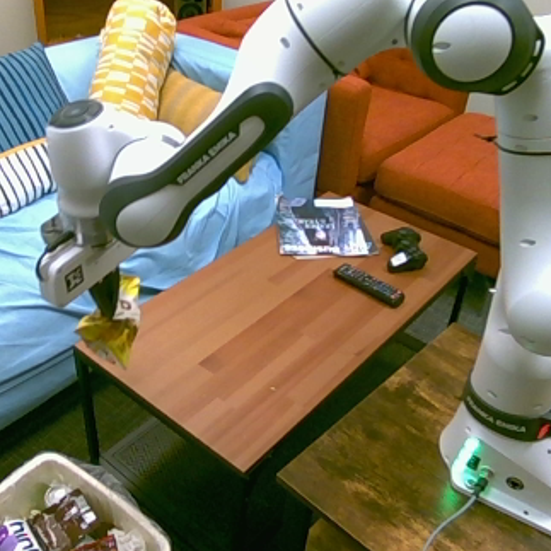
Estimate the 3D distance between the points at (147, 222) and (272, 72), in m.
0.214
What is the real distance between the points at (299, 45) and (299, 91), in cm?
4.8
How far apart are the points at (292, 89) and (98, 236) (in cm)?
33.3
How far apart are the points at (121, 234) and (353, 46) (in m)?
0.327
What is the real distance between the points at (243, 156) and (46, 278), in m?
0.334
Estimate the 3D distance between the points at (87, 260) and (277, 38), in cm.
40.3
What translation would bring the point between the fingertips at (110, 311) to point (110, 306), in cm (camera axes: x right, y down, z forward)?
0.4, -0.9, -2.6
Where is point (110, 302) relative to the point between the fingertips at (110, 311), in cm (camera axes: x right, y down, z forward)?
0.4, -1.5, -2.9
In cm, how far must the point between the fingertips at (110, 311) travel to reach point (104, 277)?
8.6
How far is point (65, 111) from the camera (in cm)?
83.1
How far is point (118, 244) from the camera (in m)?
0.974
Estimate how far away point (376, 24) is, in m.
0.686
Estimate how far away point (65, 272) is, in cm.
90.5
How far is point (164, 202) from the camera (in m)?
0.763
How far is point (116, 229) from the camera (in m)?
0.785
